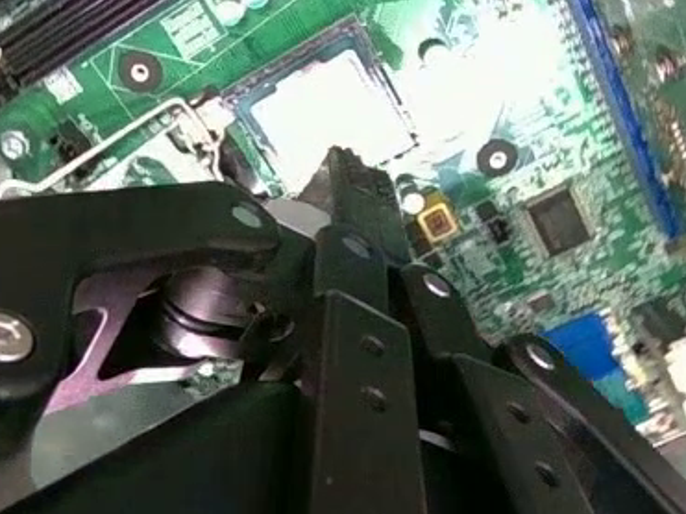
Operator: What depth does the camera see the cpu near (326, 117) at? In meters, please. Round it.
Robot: 0.20 m.
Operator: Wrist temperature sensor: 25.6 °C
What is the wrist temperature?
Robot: 25.6 °C
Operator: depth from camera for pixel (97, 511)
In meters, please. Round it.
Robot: 0.06 m.
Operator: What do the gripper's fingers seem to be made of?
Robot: They seem to be made of hard black plastic or coated metal segments.
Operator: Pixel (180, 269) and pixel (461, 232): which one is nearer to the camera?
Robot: Pixel (180, 269).
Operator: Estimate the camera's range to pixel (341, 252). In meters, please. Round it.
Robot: 0.12 m.
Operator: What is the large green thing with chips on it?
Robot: It is a circuit board, apparently a computer motherboard.
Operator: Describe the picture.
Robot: A black multi-fingered robotic hand reaches over a green computer motherboard, with its fingertips near a bright square processor in a socket.
